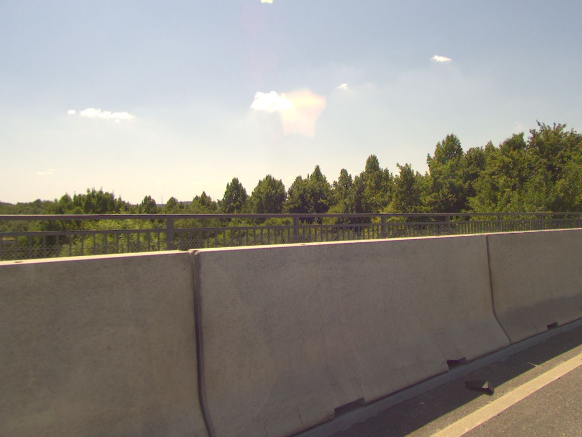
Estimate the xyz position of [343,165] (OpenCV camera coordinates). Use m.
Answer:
(7.71, -7.41, 65.50)

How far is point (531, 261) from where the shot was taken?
5.44 metres

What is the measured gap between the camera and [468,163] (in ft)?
127

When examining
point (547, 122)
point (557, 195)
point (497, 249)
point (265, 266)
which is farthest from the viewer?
point (265, 266)

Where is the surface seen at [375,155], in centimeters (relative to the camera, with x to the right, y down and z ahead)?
(995, -711, 5251)

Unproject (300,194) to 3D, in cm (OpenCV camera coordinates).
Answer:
(124, -296, 5786)

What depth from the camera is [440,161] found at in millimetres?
41650

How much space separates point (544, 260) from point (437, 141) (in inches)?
1570

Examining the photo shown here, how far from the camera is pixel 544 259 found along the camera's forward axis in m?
5.67

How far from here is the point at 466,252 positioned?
4.54 metres

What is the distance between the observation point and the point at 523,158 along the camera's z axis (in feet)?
88.3

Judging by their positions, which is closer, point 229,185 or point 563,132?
point 563,132

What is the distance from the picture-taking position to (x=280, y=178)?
70944 mm

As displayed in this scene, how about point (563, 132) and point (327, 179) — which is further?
point (327, 179)

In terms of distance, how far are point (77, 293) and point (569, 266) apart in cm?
2479

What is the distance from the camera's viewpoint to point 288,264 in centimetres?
4294

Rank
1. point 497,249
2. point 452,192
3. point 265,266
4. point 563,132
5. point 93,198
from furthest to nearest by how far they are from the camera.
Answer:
point 265,266 > point 93,198 > point 452,192 > point 563,132 > point 497,249

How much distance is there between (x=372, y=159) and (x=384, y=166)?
5.04 feet

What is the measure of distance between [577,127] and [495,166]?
6.27m

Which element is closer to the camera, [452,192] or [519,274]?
[519,274]

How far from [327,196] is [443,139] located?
18.5m

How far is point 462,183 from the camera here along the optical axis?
37735 millimetres

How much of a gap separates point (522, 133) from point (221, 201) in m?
56.5
